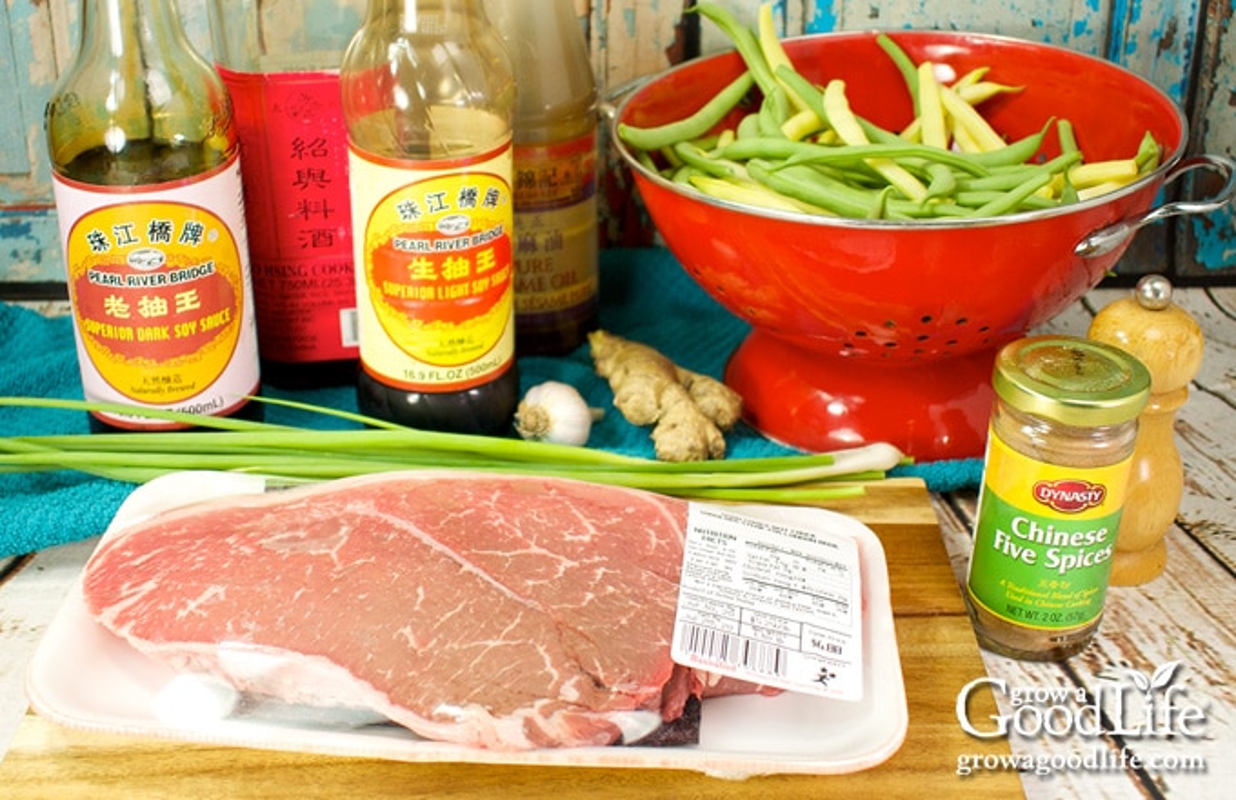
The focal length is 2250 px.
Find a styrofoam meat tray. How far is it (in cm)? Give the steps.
Pixel: (726, 735)
Opposite edges: (35, 662), (907, 713)
Size in pixels = sqrt((907 - 35)^2 + (713 - 662)^2) = 873 px
True size ≈ 25.6 cm
Depth = focal length * true size / size in pixels = 2250 * 25.6 / 873 = 66.0 cm
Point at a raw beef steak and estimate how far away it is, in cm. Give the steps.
Pixel: (417, 602)
Opposite edges: (84, 580), (749, 690)
Size in pixels = sqrt((749 - 84)^2 + (690 - 580)^2) = 674 px
True size ≈ 20.3 cm
Depth = focal length * true size / size in pixels = 2250 * 20.3 / 674 = 67.8 cm
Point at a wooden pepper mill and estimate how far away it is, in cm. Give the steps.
Pixel: (1155, 424)
Opposite edges: (1147, 580), (1158, 275)
Size in pixels = sqrt((1158 - 1147)^2 + (580 - 275)^2) = 305 px
True size ≈ 10.0 cm
Depth = focal length * true size / size in pixels = 2250 * 10.0 / 305 = 73.8 cm
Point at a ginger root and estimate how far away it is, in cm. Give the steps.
Pixel: (666, 399)
Opposite edges: (589, 339), (724, 442)
Size in pixels = sqrt((724 - 589)^2 + (442 - 339)^2) = 170 px
True size ≈ 6.4 cm
Depth = focal length * true size / size in pixels = 2250 * 6.4 / 170 = 84.7 cm
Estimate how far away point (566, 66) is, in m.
0.881
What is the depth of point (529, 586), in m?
0.684
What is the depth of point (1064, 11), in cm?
95.2
